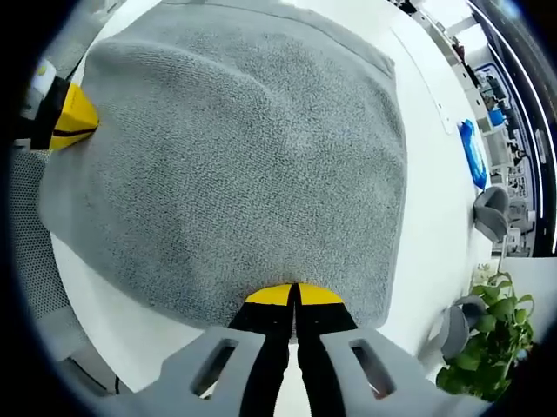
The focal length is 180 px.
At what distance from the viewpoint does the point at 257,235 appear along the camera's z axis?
111 millimetres

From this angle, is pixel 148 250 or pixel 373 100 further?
pixel 373 100

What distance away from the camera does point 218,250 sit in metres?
0.103

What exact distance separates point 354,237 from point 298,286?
58 millimetres

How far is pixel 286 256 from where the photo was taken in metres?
0.115

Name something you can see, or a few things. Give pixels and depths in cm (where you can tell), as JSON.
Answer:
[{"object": "towel", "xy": [252, 148], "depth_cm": 11.0}, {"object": "potted plant", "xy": [479, 356]}]

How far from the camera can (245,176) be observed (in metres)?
0.108

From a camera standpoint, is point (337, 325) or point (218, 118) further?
point (218, 118)

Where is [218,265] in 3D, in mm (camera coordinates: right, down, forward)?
(-43, 38, 102)

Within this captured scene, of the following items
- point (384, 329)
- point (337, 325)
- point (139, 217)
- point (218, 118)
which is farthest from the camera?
point (384, 329)

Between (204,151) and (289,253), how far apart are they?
0.084 m

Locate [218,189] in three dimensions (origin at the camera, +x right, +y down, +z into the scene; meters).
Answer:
(-0.041, -0.008, 0.103)

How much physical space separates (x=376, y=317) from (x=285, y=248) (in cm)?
12.0

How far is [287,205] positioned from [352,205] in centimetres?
5.1

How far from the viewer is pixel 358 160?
0.450 ft

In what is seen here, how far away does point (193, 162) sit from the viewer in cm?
10.0

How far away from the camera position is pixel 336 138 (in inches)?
5.14

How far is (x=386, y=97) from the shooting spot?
0.531ft
